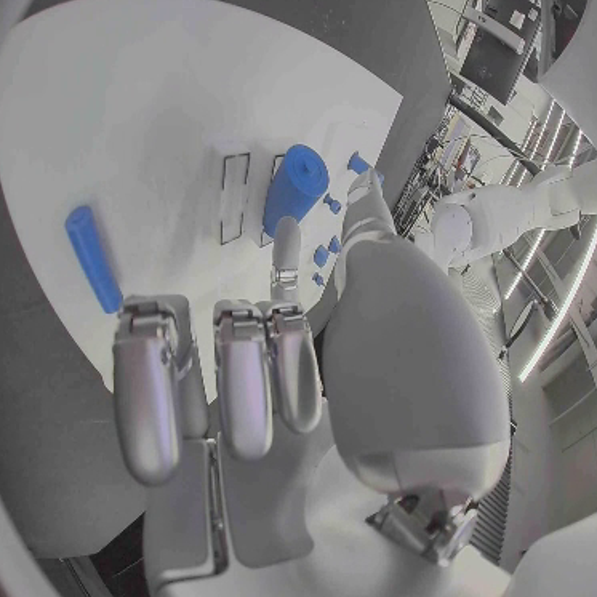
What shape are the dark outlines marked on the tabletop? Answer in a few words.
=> Rectangles
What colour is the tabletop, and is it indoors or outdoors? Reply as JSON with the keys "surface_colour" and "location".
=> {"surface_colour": "white", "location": "indoors"}
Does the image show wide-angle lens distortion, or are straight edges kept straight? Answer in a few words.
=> Wide-angle distortion
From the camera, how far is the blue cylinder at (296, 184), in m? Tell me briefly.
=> Maybe 0.13 m.
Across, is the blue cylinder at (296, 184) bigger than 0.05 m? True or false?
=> false
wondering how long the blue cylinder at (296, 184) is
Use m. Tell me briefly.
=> Probably 0.06 m.
